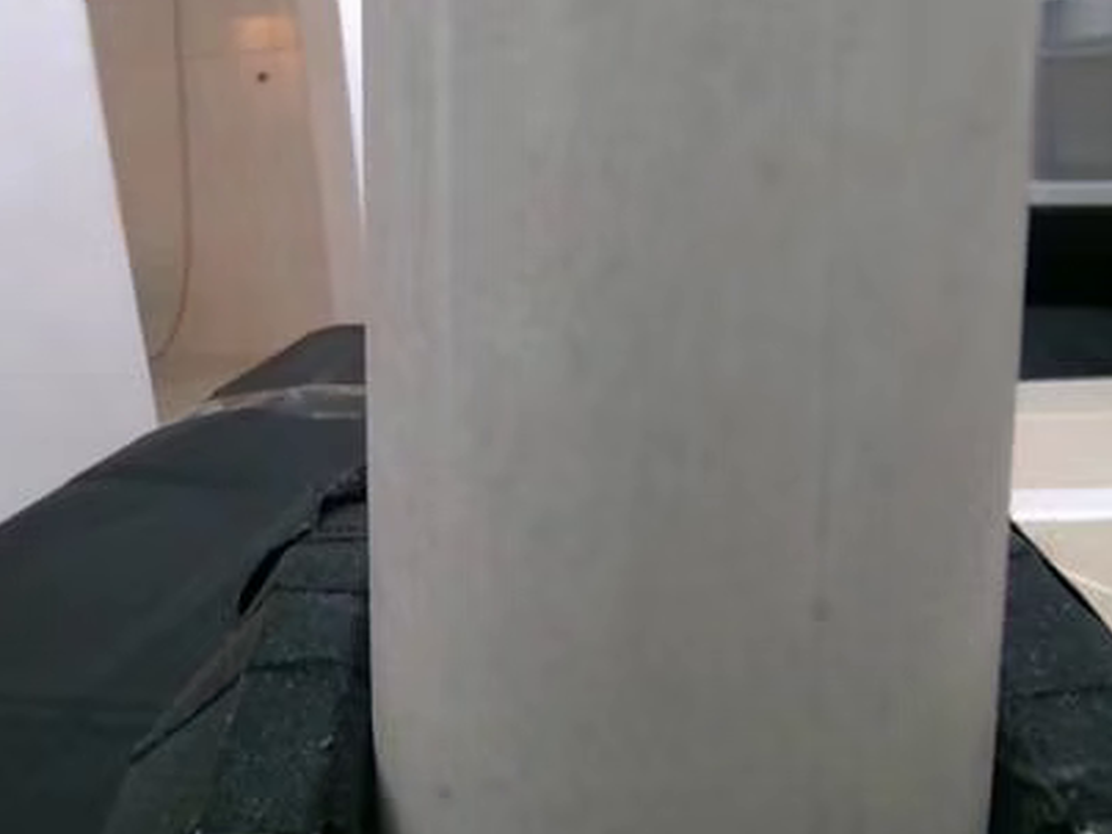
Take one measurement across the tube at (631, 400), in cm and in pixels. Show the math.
True size: about 3.5 cm
Endpoints: (371, 400), (1014, 400)
Size in pixels = 1014 - 371 = 643 px
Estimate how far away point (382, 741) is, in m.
0.064
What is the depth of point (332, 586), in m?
0.075
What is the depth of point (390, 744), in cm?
6.3
